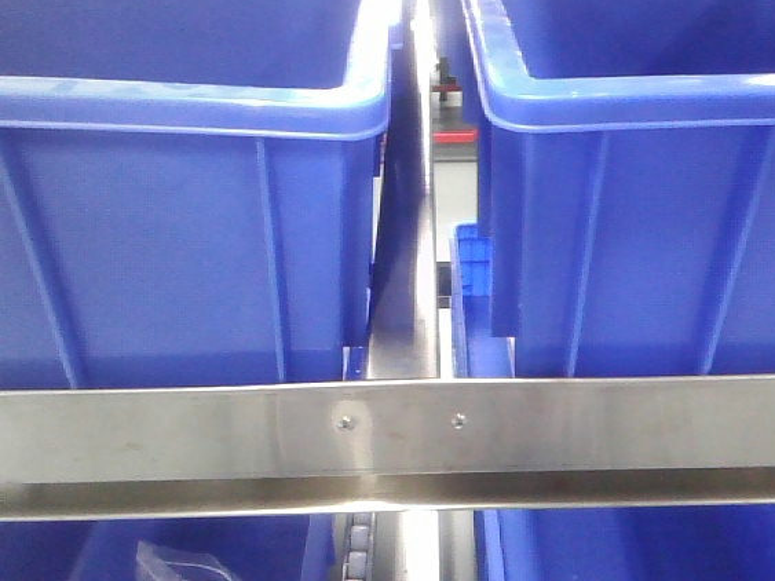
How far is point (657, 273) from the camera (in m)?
0.31
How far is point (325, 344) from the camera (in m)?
0.33
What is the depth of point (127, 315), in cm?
32.2
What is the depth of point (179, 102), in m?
0.25
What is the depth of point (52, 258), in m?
0.30
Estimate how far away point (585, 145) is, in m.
0.28
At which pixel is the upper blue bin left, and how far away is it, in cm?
(194, 113), 25.1 cm
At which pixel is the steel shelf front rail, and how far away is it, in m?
(380, 448), 0.355 m
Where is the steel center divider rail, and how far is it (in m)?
(404, 342), 0.358 m
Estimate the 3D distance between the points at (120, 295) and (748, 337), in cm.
30.3
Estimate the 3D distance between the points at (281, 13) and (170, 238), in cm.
32.6
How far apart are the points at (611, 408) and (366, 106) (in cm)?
19.5
